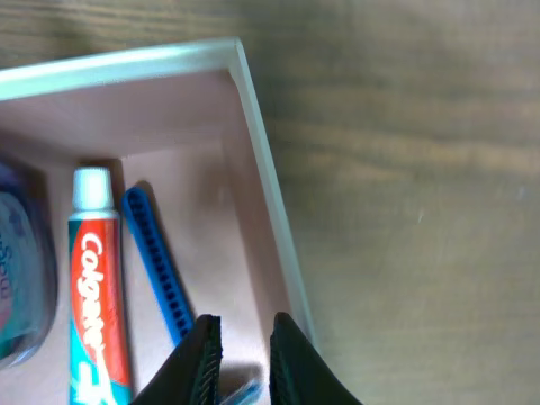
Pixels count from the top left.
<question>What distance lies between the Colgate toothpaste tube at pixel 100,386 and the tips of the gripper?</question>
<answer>That's about 9.0 cm.</answer>
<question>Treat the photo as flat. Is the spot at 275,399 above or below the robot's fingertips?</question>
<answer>The spot at 275,399 appears below the robot's fingertips in the photo.</answer>
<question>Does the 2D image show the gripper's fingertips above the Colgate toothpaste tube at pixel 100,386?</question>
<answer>Yes.</answer>
